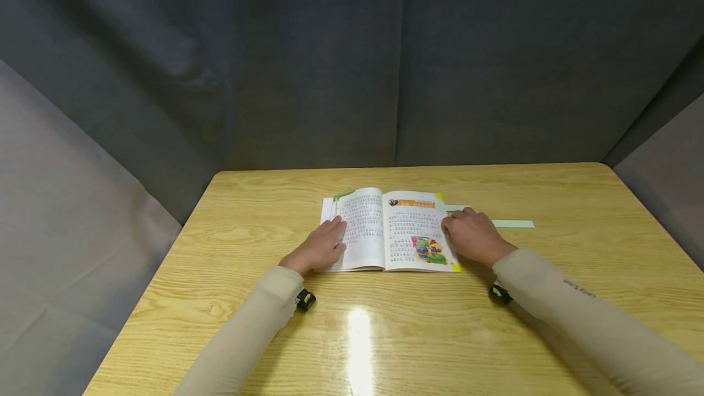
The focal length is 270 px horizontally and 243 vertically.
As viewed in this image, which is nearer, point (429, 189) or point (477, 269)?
point (477, 269)

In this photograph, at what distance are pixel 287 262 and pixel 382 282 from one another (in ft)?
0.58

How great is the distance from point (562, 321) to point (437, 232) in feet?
0.80

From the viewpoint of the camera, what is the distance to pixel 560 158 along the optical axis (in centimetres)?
63.5

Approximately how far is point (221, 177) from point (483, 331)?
0.73 meters

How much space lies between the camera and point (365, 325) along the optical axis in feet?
1.46

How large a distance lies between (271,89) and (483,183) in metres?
0.52

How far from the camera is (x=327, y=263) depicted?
0.47 meters

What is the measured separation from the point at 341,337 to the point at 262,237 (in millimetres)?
285

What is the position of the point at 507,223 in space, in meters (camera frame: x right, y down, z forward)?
(0.330, 0.060, 0.539)

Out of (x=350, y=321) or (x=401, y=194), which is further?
(x=401, y=194)

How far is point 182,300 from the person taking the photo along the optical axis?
1.693 ft

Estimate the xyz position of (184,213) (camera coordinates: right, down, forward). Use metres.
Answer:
(-0.392, 0.045, 0.665)

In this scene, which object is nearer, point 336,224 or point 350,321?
point 350,321

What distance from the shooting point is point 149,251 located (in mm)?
554

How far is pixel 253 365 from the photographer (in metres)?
0.35

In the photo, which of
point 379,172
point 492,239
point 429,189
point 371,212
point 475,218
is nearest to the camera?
point 492,239

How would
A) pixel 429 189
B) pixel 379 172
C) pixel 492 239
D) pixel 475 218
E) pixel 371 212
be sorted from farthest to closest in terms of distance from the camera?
pixel 379 172, pixel 429 189, pixel 371 212, pixel 475 218, pixel 492 239

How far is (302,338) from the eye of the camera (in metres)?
0.44

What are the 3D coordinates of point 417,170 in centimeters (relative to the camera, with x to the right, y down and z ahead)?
(19.3, -7.7, 69.6)

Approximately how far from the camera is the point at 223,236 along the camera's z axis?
62.2 centimetres

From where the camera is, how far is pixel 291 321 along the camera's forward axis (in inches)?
18.29

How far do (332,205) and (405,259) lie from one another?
0.729ft
